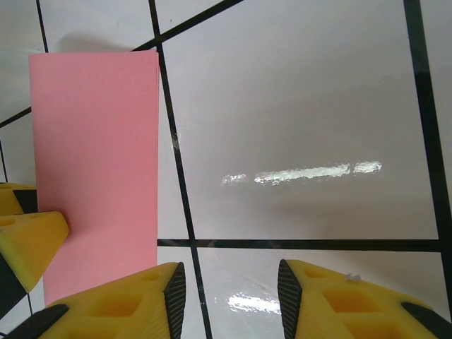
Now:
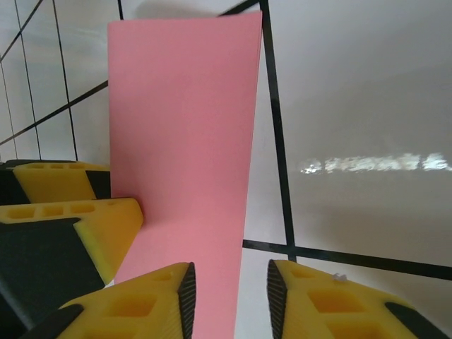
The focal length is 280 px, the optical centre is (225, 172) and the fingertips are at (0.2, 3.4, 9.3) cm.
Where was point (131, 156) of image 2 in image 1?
[57, 175]
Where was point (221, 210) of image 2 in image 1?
[138, 215]
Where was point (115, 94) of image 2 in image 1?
[39, 120]
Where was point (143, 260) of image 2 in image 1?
[69, 267]
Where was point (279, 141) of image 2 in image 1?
[176, 153]
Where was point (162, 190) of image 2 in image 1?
[87, 203]
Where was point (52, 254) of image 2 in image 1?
out of view
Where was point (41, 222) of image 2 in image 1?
out of view
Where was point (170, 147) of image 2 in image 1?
[92, 163]
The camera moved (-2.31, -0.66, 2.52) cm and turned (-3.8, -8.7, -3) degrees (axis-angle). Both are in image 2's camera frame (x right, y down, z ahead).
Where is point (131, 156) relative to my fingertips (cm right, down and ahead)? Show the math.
Same point in image 1: (57, 175)
Lens distortion: small, but the parallax is too slight for a reliable depth
Depth by eye ≈ 15.5 cm
Right of the camera = (x − centre x) × depth / focal length = (131 − 225) × 15.5 / 280 = -5.2 cm
Down from the camera = (y − centre y) × depth / focal length = (156 − 172) × 15.5 / 280 = -0.9 cm
From the fingertips = (right, down, depth) − fingertips = (-5.2, -0.9, 15.5) − (0.2, 3.4, 9.3) = (-5.4, -4.3, 6.2) cm
Between the fingers? no
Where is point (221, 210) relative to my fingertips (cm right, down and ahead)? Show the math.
Same point in image 1: (138, 215)
Lens distortion: small
With the camera's turn undone = (138, 215) rotated by (3.8, 8.7, 3) degrees = (182, 192)
Parallax in x = 182 − 221 = -39 px
Pixels from centre = 182 − 225 = -43 px
Depth = (focal length × move right − pixels from centre × move ahead) / parallax = (280 × (-2.31) − (-43) × 2.52) / (-39) = (-646.8 − (-108.36)) / (-39) = -538.44 / (-39) = 13.8 cm
Right of the camera = (x − centre x) × depth / focal length = (221 − 225) × 13.8 / 280 = -0.2 cm
Down from the camera = (y − centre y) × depth / focal length = (210 − 172) × 13.8 / 280 = 1.9 cm
From the fingertips = (right, down, depth) − fingertips = (-0.2, 1.9, 13.8) − (0.2, 3.4, 9.3) = (-0.4, -1.5, 4.5) cm
Between the fingers? no
